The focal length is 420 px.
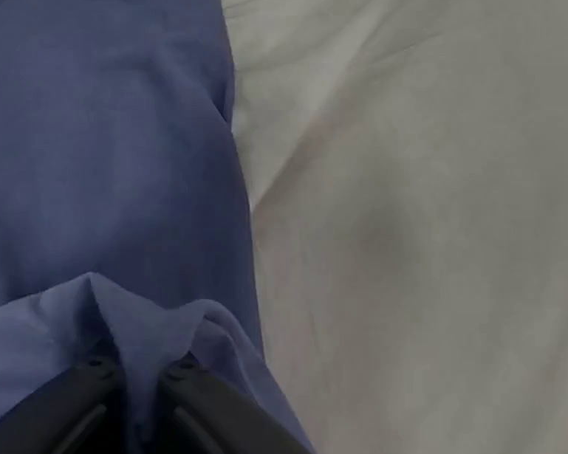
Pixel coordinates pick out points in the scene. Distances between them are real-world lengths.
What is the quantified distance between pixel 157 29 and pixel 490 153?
206 mm

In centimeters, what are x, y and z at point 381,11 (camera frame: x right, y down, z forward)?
(7.2, -13.6, 25.3)

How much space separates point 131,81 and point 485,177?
7.96 inches

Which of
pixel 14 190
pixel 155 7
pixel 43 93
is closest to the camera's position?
pixel 14 190

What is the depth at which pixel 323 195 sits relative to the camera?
0.210 meters

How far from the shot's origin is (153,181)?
0.591ft

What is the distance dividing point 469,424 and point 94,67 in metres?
0.267

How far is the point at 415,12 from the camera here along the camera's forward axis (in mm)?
259

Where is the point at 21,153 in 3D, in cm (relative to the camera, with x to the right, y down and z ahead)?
(-12.8, -3.4, 17.5)

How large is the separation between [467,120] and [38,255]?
0.241m

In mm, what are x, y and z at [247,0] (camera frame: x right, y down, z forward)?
(-17, -149, 253)

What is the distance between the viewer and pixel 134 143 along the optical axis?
0.613 feet

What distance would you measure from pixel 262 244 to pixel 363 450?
0.348 feet

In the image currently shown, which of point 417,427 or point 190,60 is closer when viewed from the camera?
point 417,427

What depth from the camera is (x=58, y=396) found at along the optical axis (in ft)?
0.242

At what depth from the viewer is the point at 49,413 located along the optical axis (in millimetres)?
68

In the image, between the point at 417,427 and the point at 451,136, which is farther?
the point at 451,136

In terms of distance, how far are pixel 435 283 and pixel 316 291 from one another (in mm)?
60

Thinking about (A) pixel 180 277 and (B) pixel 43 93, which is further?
(B) pixel 43 93

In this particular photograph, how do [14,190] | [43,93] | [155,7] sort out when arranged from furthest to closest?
[155,7] > [43,93] > [14,190]

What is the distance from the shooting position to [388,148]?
0.224 metres

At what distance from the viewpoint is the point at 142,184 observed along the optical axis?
0.586ft

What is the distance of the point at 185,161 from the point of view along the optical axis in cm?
18.9
